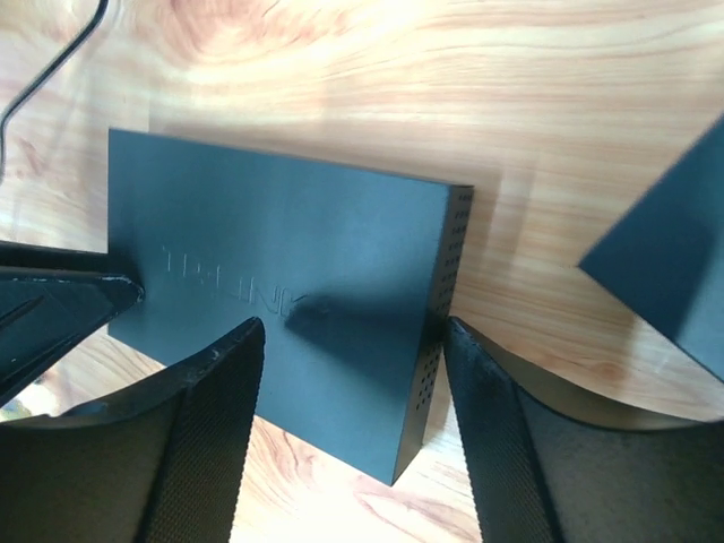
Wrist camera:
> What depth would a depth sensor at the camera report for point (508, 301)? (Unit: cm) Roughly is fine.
Roughly 14cm
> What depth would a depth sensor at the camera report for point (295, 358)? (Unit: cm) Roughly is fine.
Roughly 16cm
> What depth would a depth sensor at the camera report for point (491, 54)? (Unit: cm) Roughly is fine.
Roughly 13cm
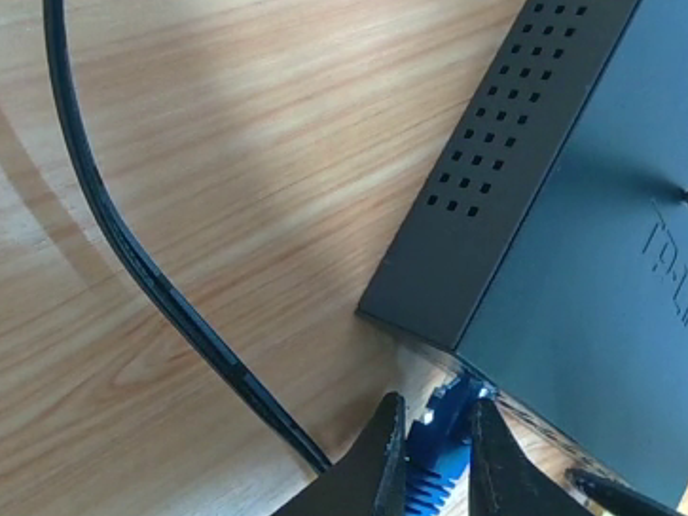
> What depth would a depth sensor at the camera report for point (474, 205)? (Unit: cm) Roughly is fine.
Roughly 13cm
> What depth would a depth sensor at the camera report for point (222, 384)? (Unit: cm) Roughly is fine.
Roughly 12cm
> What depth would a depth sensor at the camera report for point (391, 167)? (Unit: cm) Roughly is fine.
Roughly 14cm
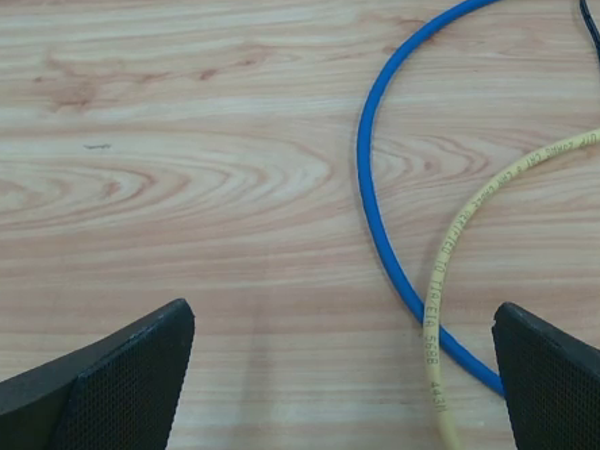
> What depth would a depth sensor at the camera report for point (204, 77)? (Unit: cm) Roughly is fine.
Roughly 28cm
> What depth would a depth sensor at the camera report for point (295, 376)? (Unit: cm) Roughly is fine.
Roughly 20cm
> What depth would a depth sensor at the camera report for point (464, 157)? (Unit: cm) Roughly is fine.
Roughly 24cm
